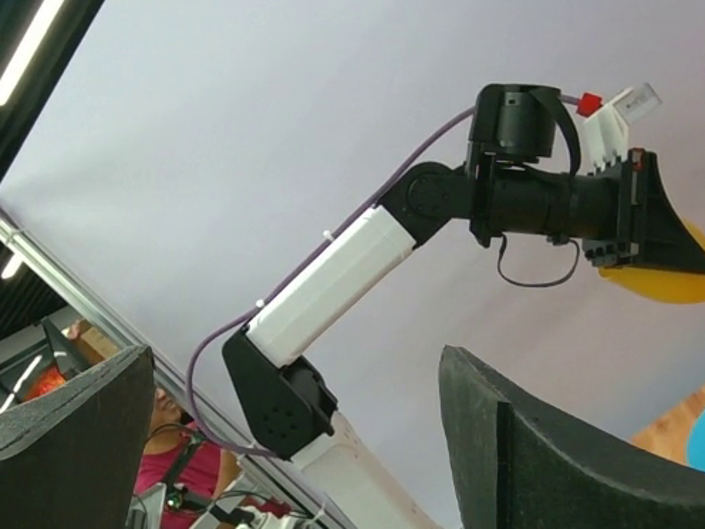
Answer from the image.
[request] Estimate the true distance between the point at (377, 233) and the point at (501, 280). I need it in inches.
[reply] 13.8 inches
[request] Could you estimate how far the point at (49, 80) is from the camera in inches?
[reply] 116.4 inches
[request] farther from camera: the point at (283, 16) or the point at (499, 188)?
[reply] the point at (283, 16)
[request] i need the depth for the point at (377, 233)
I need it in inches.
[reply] 21.7 inches
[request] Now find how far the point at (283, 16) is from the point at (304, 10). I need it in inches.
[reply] 1.2 inches
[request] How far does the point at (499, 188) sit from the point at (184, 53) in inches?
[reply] 21.0 inches
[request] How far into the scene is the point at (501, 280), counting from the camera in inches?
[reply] 33.4 inches
